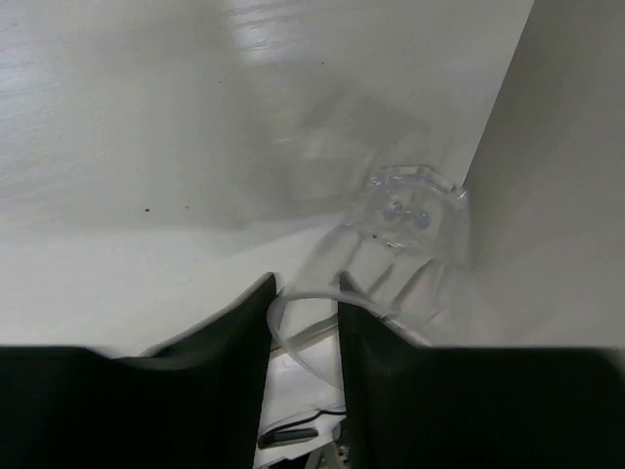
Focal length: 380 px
Q1. Looking at this photo, what's the depth of the spot at pixel x=375, y=450, in cm? No need to be exact. Answer in a sentence.
A1. That's 6 centimetres.

Q2. In terms of distance to the camera, which is greater: the spot at pixel x=88, y=96 or the spot at pixel x=257, y=120? Answer in a sentence.
A2. I think the spot at pixel x=257, y=120.

Q3. Distance, the spot at pixel x=130, y=198 to the spot at pixel x=375, y=450, in cm? No need to be exact. Answer in a sentence.
A3. That's roughly 10 centimetres.

Q4. Could you estimate how far the spot at pixel x=186, y=213 is from the camera, in cm? No need to be exact. Answer in a sentence.
A4. The spot at pixel x=186, y=213 sits about 14 centimetres away.

Q5. Give me the depth of the spot at pixel x=524, y=26. I need it in cm. No need to be exact. Tell me briefly.
A5. Approximately 13 centimetres.

Q6. The spot at pixel x=130, y=198 is how far from the camera, in cm? No need to be exact. Tell me briefly.
A6. Looks like 12 centimetres.

